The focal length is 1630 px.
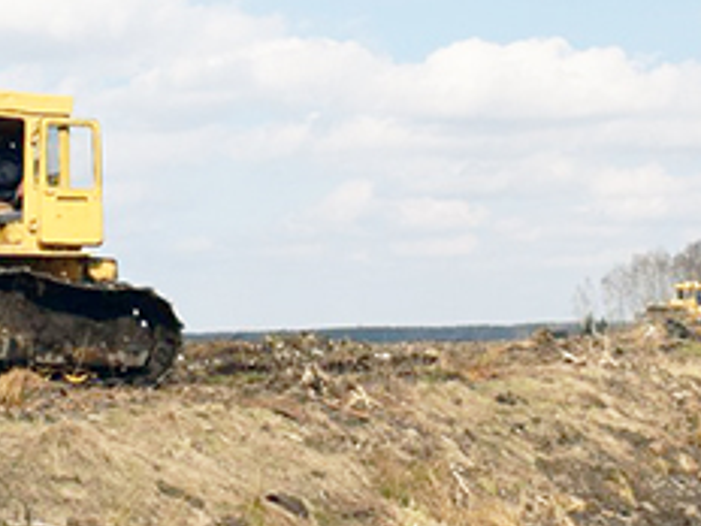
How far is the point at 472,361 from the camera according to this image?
94.2ft

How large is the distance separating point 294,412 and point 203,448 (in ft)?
8.31

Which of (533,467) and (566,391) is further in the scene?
(566,391)

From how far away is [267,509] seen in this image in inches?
506

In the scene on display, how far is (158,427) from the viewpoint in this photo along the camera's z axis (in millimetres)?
14023

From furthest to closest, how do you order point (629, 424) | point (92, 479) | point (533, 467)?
point (629, 424), point (533, 467), point (92, 479)

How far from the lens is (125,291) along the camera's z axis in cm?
1889

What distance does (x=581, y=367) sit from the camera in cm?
2687

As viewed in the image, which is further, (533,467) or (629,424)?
(629,424)

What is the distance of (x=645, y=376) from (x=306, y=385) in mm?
10251

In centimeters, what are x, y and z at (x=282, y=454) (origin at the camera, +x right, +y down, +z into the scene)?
(-59, 168, 1446)

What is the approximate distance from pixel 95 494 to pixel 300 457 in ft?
9.94

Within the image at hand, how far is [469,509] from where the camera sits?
15.3 m

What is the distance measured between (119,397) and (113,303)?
3133 mm

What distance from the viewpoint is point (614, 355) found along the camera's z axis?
1291 inches

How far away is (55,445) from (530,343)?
26.1m

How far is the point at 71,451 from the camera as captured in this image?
1256 centimetres

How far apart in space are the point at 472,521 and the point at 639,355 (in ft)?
65.7

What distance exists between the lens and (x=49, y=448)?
41.1ft

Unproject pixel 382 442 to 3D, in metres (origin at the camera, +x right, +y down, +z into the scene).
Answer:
(0.32, 1.77, 16.14)

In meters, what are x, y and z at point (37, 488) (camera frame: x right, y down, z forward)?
(-2.18, 1.57, 11.63)

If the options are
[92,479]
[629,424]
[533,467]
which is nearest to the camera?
[92,479]
